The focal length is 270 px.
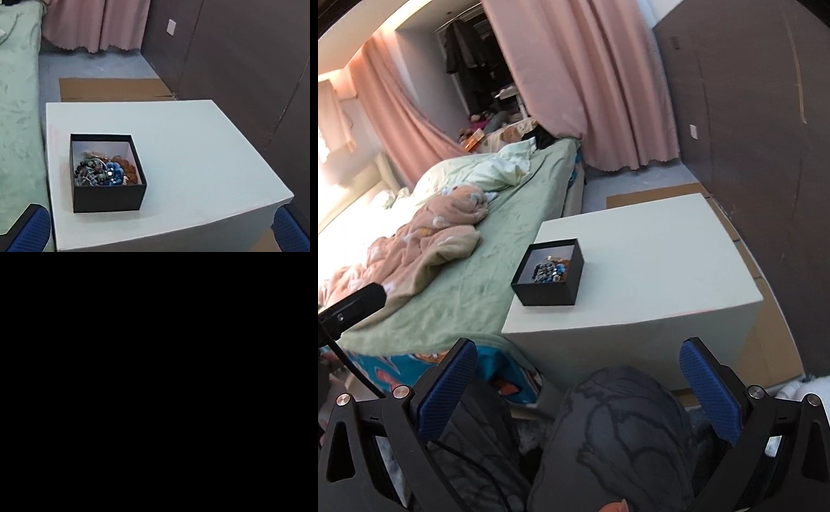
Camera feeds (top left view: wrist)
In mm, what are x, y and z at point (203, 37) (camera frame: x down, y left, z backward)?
(-459, -251, -1337)

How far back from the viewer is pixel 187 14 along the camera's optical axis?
4.816 ft

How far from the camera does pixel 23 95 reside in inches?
23.24

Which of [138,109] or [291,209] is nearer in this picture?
[291,209]

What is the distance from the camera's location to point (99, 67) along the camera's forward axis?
71.01 inches

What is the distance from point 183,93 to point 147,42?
2.184 feet

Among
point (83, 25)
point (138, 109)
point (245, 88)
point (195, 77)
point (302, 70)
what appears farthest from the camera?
point (83, 25)

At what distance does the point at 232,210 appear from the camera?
0.428 m

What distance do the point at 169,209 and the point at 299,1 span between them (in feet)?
2.737

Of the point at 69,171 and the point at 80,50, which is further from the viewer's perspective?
the point at 80,50

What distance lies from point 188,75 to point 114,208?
1207 mm

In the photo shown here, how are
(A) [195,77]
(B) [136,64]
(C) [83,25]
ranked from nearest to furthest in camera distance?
(A) [195,77] < (C) [83,25] < (B) [136,64]

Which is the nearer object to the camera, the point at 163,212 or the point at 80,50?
the point at 163,212

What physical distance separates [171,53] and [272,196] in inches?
52.50

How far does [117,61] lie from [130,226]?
5.587 ft

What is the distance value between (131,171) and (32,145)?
202mm

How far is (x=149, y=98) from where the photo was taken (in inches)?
62.21

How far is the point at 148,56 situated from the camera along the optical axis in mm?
1978

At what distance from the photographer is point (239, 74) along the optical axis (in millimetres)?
1115

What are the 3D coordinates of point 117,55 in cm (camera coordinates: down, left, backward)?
(-54.5, 29.6, -203.7)

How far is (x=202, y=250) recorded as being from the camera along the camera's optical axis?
18.21 inches

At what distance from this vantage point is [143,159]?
1.630ft

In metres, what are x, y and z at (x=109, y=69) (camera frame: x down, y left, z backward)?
(-0.388, 0.315, -1.808)
